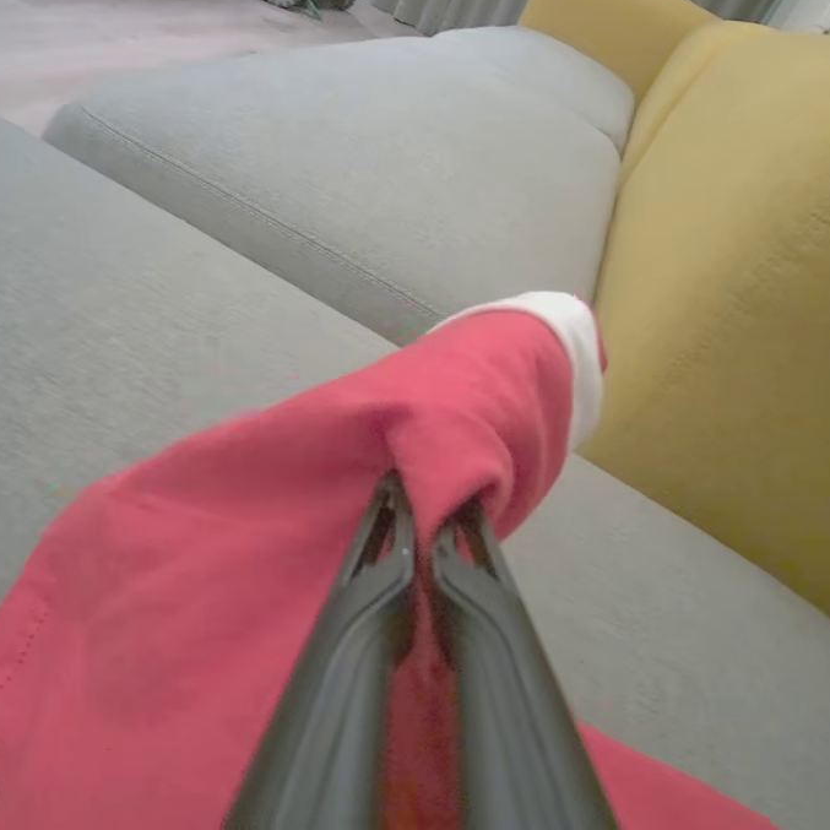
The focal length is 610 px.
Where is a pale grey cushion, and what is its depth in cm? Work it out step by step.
Position in the image: (397, 178)
Edge pixels: (205, 65), (593, 289)
Size in pixels = sqrt((593 - 205)**2 + (289 - 65)**2) = 448 px
Actual size ~ 50.2 cm
Distance = focal length * actual size / size in pixels = 610 * 50.2 / 448 = 68.4 cm
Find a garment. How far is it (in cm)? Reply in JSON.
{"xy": [98, 711], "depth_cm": 12.2}
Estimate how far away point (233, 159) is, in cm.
54.8
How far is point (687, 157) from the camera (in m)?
0.771
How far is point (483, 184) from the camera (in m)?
0.717
